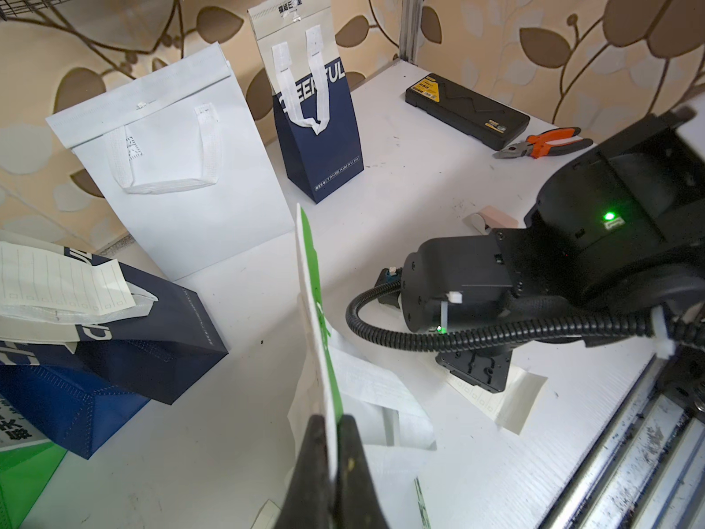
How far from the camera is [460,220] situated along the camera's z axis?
1.647ft

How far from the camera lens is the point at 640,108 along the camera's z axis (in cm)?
56.3

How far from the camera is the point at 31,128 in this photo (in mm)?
395

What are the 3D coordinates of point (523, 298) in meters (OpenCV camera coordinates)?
(0.107, 0.020, 0.194)

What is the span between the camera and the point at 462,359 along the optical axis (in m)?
0.30

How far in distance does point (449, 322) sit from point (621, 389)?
29.8 cm

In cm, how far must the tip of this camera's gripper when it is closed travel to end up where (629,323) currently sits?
17.5

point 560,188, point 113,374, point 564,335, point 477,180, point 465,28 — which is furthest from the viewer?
point 465,28

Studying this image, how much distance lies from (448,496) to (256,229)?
16.60 inches

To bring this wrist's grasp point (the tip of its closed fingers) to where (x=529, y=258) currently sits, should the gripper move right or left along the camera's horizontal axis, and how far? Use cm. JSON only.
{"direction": "right", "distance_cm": 12.4}

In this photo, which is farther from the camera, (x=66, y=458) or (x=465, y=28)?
(x=465, y=28)

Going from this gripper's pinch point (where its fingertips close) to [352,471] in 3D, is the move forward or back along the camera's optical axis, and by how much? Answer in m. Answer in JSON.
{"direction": "back", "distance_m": 0.025}

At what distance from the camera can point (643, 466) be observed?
32.6 cm

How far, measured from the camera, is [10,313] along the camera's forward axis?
20.3 cm

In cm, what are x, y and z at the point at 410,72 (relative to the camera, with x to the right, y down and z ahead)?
(14.0, -44.6, 74.4)

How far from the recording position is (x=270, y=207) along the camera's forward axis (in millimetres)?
475

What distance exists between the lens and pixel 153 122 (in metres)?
0.37

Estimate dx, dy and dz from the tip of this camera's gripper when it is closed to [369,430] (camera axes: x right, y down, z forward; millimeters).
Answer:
(14, 21, 41)

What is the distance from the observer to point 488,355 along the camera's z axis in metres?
0.29

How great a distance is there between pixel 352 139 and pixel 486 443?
17.93 inches

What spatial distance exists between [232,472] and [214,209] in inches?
13.14

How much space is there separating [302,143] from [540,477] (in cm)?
49.4

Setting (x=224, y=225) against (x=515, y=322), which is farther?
(x=224, y=225)

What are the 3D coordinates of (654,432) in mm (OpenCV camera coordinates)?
(322, 169, 341)

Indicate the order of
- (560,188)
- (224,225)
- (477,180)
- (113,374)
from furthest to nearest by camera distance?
(477,180) > (224,225) > (113,374) > (560,188)

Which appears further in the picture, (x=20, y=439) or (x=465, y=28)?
(x=465, y=28)

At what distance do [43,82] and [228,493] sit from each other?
56.5cm
